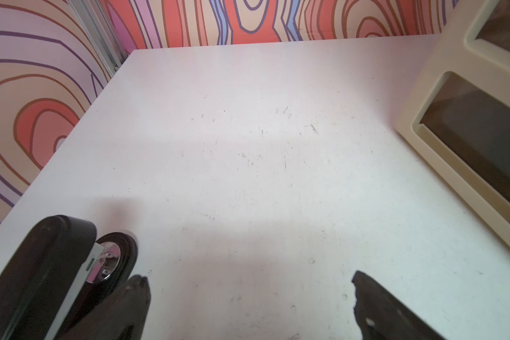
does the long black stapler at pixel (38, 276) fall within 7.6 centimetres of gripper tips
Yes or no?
No
